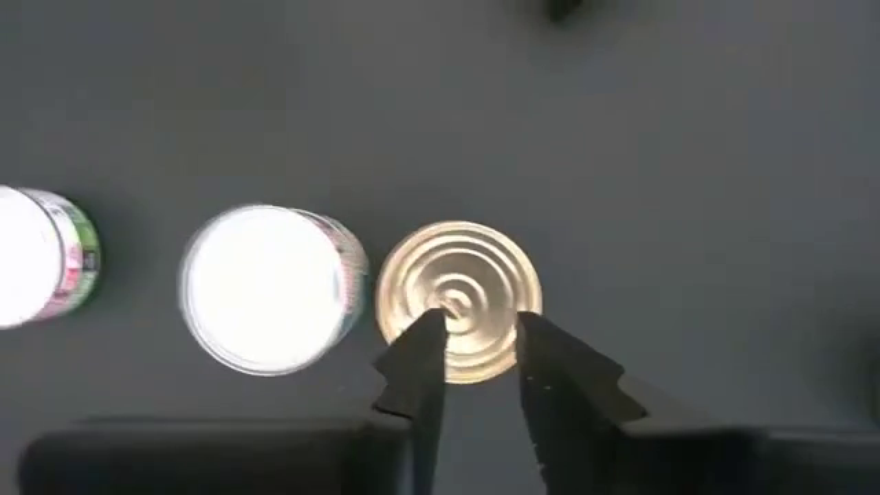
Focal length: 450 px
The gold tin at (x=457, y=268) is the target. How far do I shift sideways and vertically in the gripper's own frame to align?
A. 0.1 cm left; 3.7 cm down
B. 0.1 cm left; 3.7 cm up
A. 0.1 cm left; 3.7 cm down
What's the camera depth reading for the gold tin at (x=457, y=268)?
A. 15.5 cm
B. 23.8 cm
B. 23.8 cm
